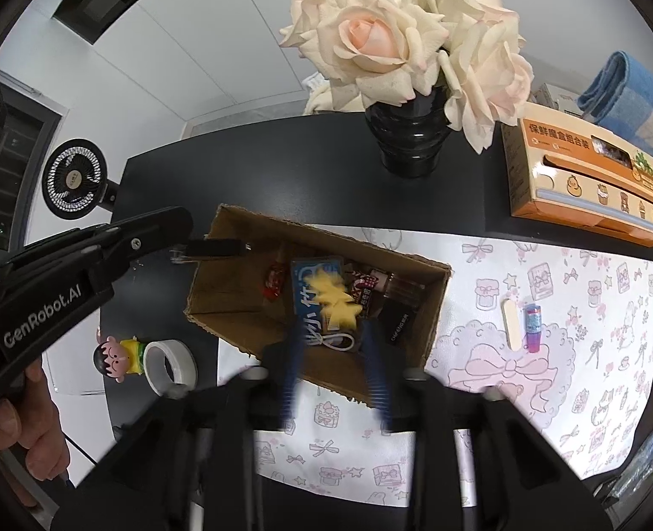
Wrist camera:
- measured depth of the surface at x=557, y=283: 9 in
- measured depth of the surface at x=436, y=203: 12 in
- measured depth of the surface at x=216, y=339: 14 in
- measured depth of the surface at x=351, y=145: 13 in
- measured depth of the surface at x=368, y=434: 11 in
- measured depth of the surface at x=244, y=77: 40 in
